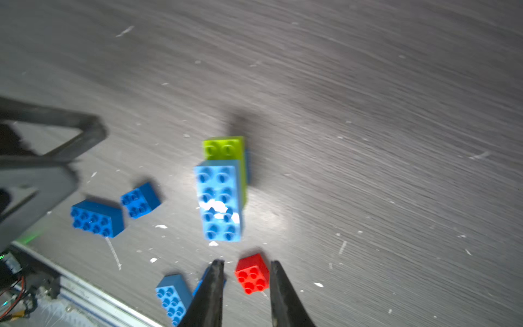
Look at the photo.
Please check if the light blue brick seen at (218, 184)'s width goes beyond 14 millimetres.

yes

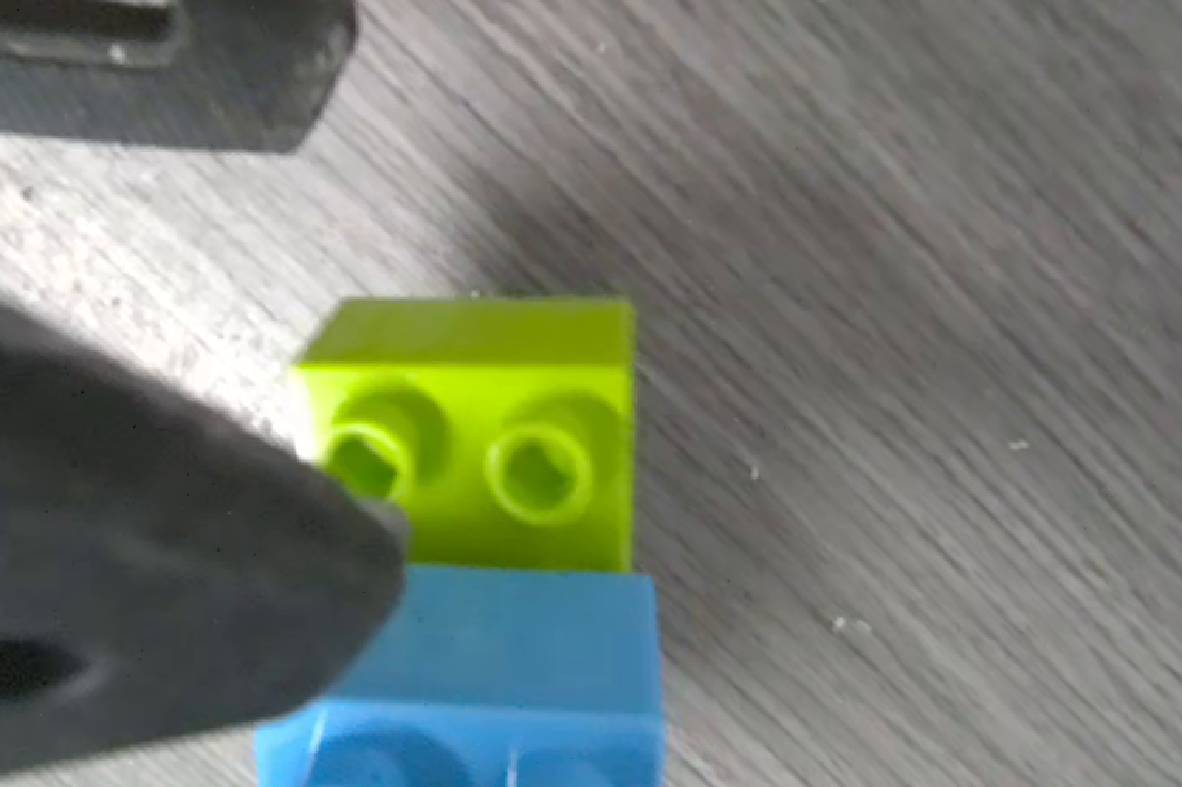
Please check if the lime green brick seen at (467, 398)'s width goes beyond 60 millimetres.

no

